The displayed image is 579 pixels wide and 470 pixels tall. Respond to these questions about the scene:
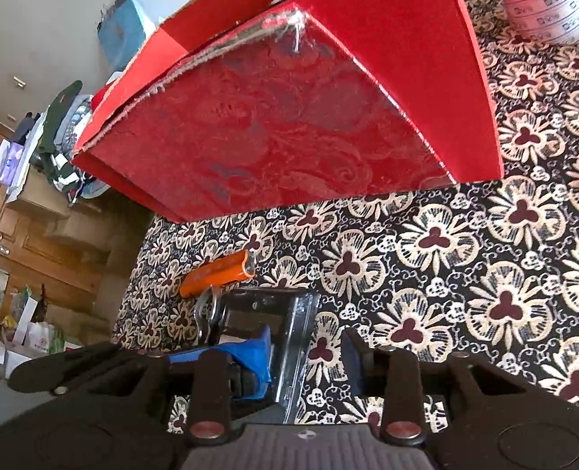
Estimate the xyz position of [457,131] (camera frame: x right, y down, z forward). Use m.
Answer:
(0.074, -0.047, 0.131)

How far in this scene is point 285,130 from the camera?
0.516 ft

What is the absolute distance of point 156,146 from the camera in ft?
0.626

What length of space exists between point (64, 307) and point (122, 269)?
3.700ft

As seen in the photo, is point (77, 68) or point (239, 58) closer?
point (239, 58)

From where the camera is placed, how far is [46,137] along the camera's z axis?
654mm

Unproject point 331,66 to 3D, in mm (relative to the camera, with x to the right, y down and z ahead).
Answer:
(15, -64, 115)

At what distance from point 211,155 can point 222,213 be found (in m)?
0.087

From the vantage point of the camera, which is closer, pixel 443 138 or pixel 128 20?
pixel 443 138

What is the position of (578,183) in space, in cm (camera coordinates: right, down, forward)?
(14.6, -2.9, 12.1)

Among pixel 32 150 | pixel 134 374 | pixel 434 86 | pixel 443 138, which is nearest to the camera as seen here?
pixel 134 374

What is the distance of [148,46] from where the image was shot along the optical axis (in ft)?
0.954

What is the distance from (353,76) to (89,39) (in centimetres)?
115.7

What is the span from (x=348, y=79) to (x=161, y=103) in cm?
9.2

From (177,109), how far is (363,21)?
3.94 inches

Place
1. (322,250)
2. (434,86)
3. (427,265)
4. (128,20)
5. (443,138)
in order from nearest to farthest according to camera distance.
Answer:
1. (434,86)
2. (443,138)
3. (427,265)
4. (322,250)
5. (128,20)

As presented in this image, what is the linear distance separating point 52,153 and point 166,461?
2.805ft

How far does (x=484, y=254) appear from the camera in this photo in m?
0.143

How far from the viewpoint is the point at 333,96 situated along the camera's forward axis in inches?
5.11

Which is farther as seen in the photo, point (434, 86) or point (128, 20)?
point (128, 20)

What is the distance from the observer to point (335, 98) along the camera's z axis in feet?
0.428

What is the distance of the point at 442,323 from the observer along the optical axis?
0.142 meters

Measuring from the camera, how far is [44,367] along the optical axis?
0.150 metres
